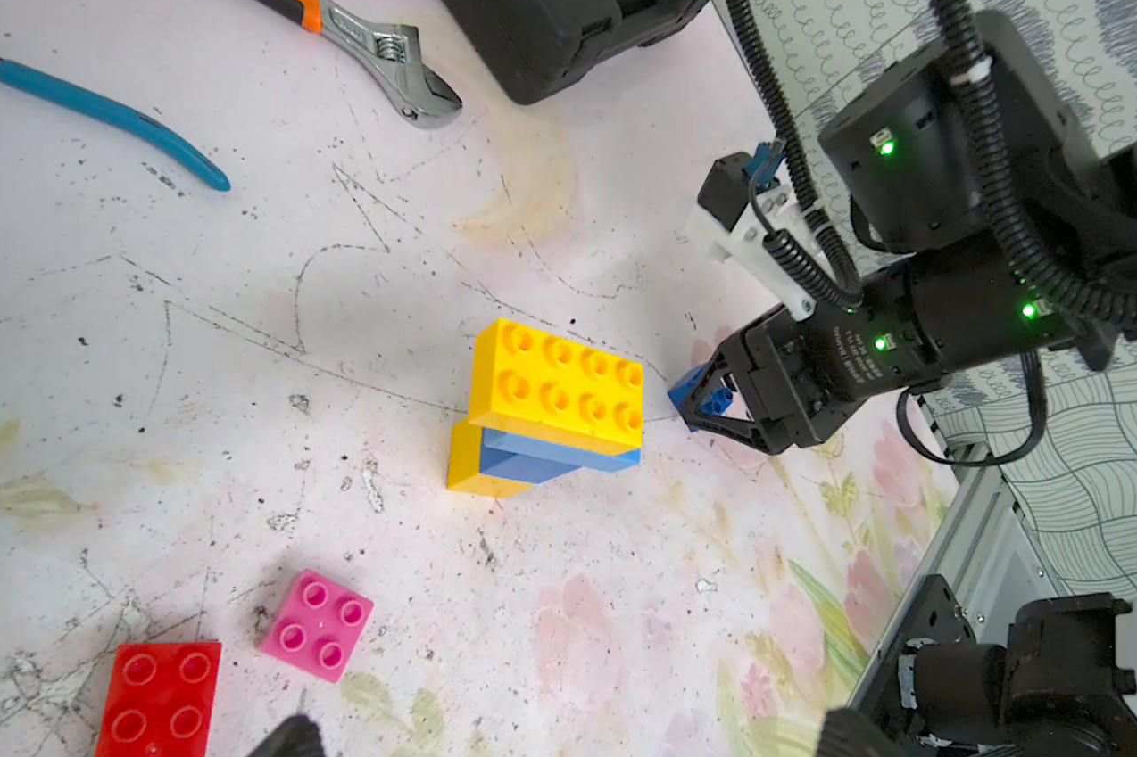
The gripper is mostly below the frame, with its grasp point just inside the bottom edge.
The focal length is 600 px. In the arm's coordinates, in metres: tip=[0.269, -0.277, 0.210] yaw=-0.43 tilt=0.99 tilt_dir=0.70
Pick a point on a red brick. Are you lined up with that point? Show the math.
Red brick: pixel (150, 756)
Where the gripper would land if it went straight down: (318, 703)
Error right in the image ≈ -0.055 m
Error up in the image ≈ -0.013 m
Image right, in the arm's axes = (cos(yaw), sin(yaw)) = (cos(-0.43), sin(-0.43)) = (0.909, -0.417)
Image up, in the arm's axes = (-sin(yaw), cos(yaw)) = (0.417, 0.909)
Move = error right × image right + error up × image up = -0.055 × (0.909, -0.417) + (-0.013) × (0.417, 0.909) = (-0.055, 0.011) m
Goal = tip + move = (0.269, -0.277) + (-0.055, 0.011) = (0.214, -0.266) m
Distance to move = √((-0.055)² + 0.011²) = 0.056 m
Lined up (within 0.02 m)? 0.056 ≥ 0.02, so no
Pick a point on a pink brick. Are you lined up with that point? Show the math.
Pink brick: pixel (318, 628)
Where the gripper would land if it went straight down: (318, 703)
Error right in the image ≈ -0.008 m
Error up in the image ≈ 0.026 m
Image right, in the arm's axes = (cos(yaw), sin(yaw)) = (cos(-0.43), sin(-0.43)) = (0.909, -0.417)
Image up, in the arm's axes = (-sin(yaw), cos(yaw)) = (0.417, 0.909)
Move = error right × image right + error up × image up = -0.008 × (0.909, -0.417) + 0.026 × (0.417, 0.909) = (0.004, 0.027) m
Goal = tip + move = (0.269, -0.277) + (0.004, 0.027) = (0.273, -0.250) m
Distance to move = √(0.004² + 0.027²) = 0.027 m
Lined up (within 0.02 m)? 0.027 ≥ 0.02, so no
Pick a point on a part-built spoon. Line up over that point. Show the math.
Part-built spoon: pixel (557, 407)
Where the gripper would land if it went straight down: (318, 703)
Error right in the image ≈ 0.042 m
Error up in the image ≈ 0.091 m
Image right, in the arm's axes = (cos(yaw), sin(yaw)) = (cos(-0.43), sin(-0.43)) = (0.909, -0.417)
Image up, in the arm's axes = (-sin(yaw), cos(yaw)) = (0.417, 0.909)
Move = error right × image right + error up × image up = 0.042 × (0.909, -0.417) + 0.091 × (0.417, 0.909) = (0.076, 0.065) m
Goal = tip + move = (0.269, -0.277) + (0.076, 0.065) = (0.345, -0.212) m
Distance to move = √(0.076² + 0.065²) = 0.100 m
Lined up to begin with (within 0.02 m)? 0.100 ≥ 0.02, so no
